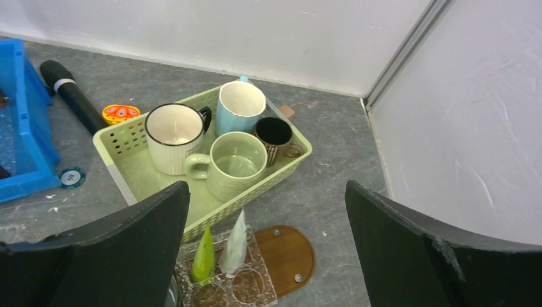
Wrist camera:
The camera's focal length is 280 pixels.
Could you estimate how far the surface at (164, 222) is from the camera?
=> approx. 0.114 m
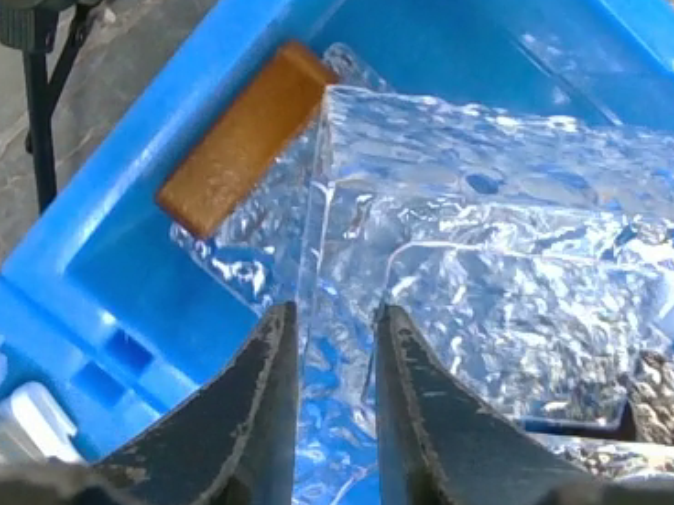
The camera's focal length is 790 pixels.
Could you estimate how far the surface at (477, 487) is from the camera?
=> approx. 0.068 m
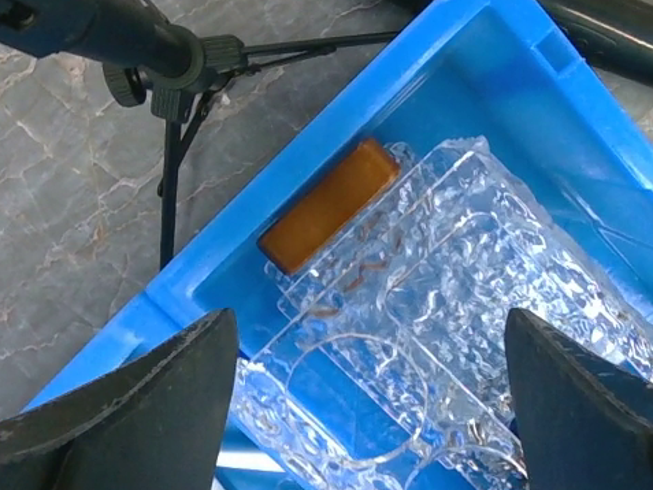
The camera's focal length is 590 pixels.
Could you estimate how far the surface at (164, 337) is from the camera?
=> approx. 0.199 m
